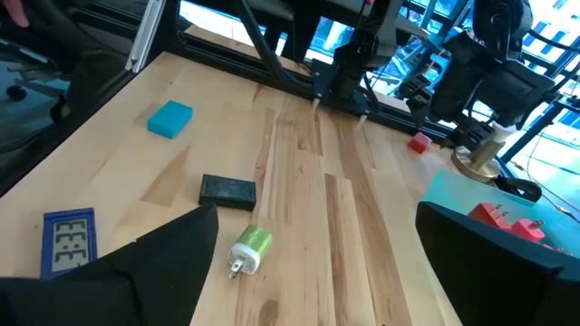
Tell me the move, in the camera's own directions (left/right, up/down, forward/back), that brings the teal block at (168, 121) to where the red block at (420, 143) is. Use inches.
=> Right: 16.7 inches, down: 0.5 inches, forward: 8.7 inches
Is the teal block at (168, 121) narrower than a width of 3 inches? Reply YES or NO.
=> YES
